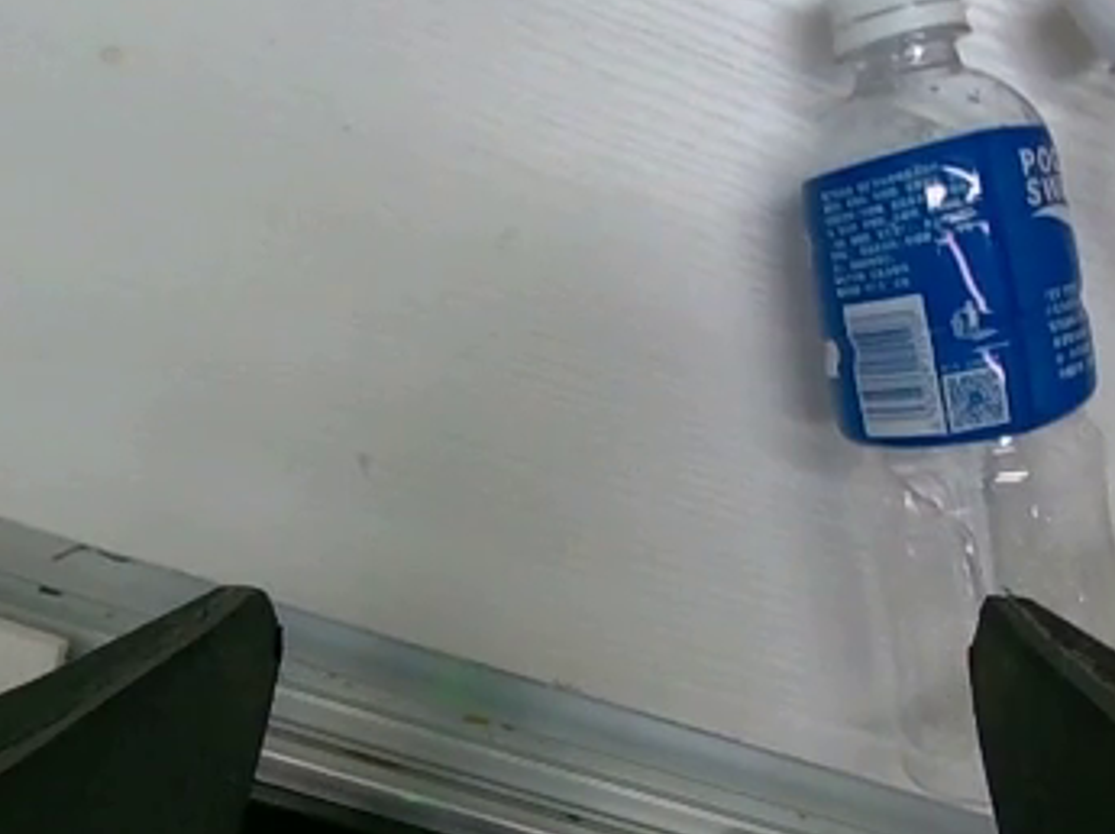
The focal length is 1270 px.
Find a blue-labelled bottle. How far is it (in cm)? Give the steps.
Position in the image: (942, 240)
Edge pixels: (830, 388), (1091, 343)
Span in pixels = √((1091 − 830)² + (388 − 343)²) = 265 px
Real span ≈ 6.1 cm
Depth = focal length × real span / span in pixels = 1270 × 6.1 / 265 = 29.2 cm
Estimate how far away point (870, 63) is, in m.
0.30
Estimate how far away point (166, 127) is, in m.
0.33
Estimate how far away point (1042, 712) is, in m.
0.12
